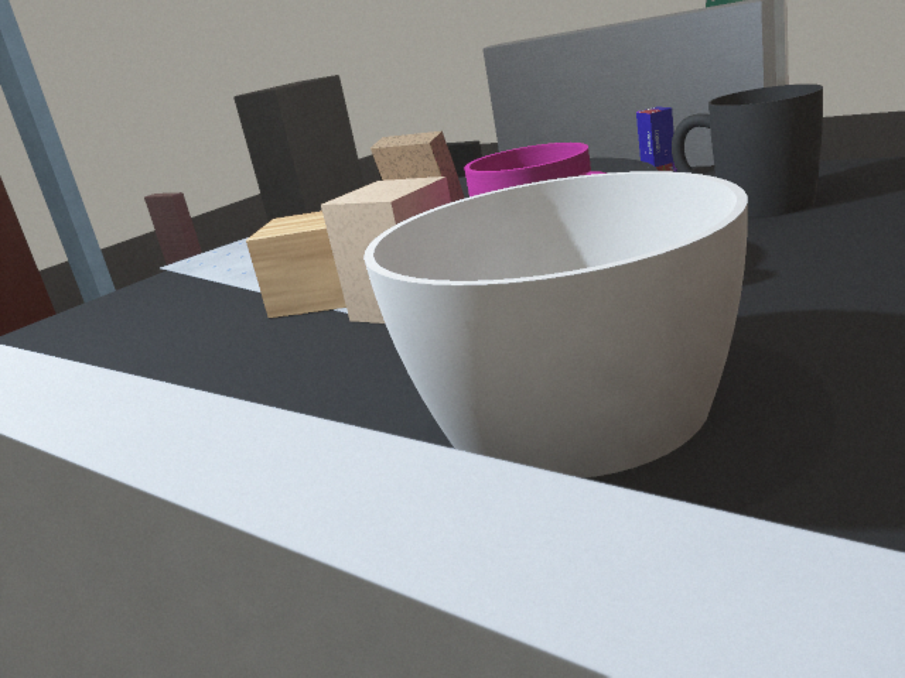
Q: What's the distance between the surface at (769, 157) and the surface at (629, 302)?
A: 35 cm
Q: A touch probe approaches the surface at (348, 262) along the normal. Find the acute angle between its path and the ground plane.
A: 0 deg
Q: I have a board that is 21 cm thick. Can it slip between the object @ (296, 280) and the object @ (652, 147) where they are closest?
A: Yes
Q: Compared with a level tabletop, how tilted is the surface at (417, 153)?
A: 76 deg
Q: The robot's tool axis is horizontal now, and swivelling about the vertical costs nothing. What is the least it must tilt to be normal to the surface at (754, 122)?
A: 1 deg
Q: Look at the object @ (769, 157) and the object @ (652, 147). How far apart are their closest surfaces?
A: 8 cm
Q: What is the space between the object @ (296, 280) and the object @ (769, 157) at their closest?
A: 26 cm
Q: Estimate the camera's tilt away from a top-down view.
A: 68 deg
